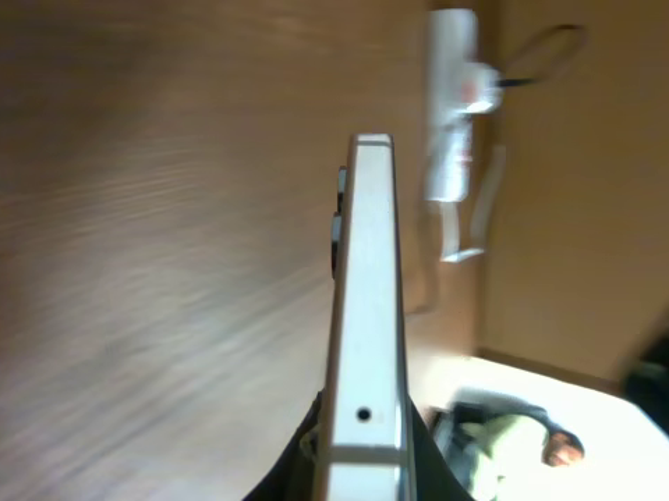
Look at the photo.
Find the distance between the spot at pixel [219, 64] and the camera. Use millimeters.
The depth of the spot at pixel [219, 64] is 253 millimeters.

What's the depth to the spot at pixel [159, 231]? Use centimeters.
Seen from the camera, the spot at pixel [159, 231] lies at a depth of 22.5 centimeters.

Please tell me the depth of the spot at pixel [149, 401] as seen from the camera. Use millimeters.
From the viewpoint of this photo, the spot at pixel [149, 401] is 225 millimeters away.

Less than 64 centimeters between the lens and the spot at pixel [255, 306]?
Yes

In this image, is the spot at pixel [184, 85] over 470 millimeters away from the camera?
No

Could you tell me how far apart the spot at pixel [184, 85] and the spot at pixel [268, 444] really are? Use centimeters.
The direct distance between the spot at pixel [184, 85] and the spot at pixel [268, 444] works out to 23.8 centimeters.

